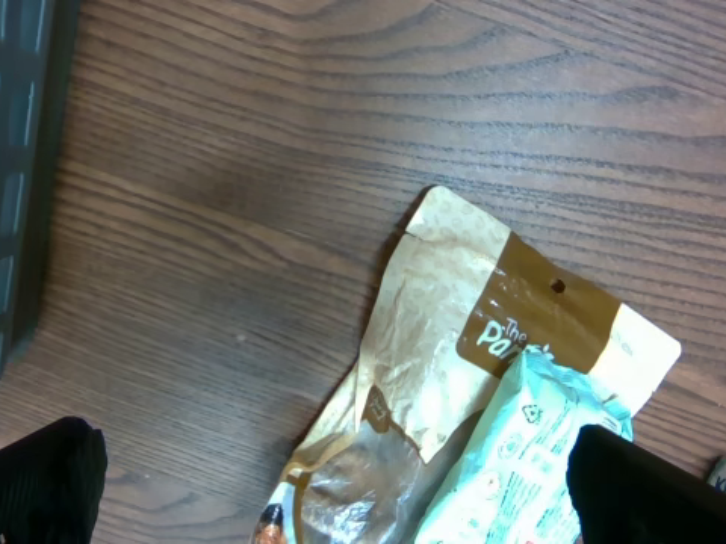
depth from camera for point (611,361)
Roughly 0.248 m.
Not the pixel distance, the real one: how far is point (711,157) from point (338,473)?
Roughly 0.234 m.
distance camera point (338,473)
Roughly 0.240 m.
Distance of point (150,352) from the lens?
Roughly 0.258 m.
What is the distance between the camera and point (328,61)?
Roughly 0.229 m.
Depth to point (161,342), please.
Roughly 0.257 m.
